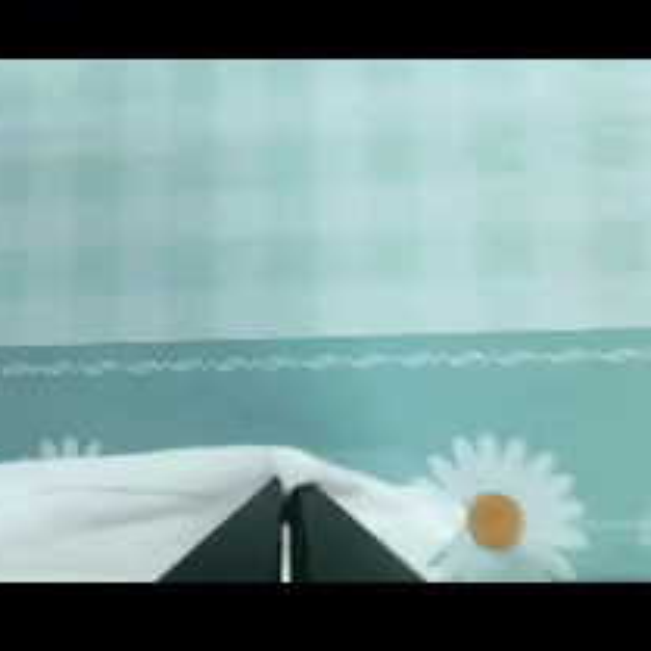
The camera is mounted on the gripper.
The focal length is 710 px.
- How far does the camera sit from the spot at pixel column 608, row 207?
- approx. 54.6 centimeters
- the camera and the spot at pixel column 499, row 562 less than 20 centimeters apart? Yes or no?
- no
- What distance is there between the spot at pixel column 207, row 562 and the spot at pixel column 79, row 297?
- approx. 47.1 centimeters
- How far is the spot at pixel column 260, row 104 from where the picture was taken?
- approx. 57.9 centimeters
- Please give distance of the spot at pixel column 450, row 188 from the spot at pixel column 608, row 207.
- approx. 11.5 centimeters
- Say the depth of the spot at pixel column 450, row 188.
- approx. 55.8 centimeters
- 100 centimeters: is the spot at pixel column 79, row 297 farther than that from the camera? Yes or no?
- no
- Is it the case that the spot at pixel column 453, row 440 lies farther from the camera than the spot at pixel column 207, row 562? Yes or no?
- yes
